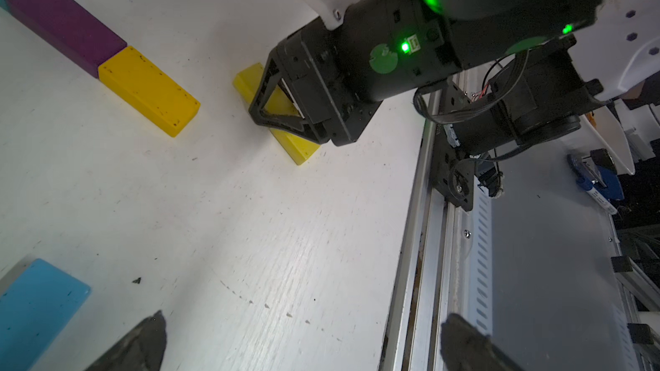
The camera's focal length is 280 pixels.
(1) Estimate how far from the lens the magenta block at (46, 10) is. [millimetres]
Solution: Around 178 millimetres.
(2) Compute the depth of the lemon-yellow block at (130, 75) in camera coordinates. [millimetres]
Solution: That's 191 millimetres.
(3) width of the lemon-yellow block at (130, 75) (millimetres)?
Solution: I'd say 31 millimetres.
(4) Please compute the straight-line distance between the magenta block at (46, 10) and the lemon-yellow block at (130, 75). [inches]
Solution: Looks like 2.3 inches.
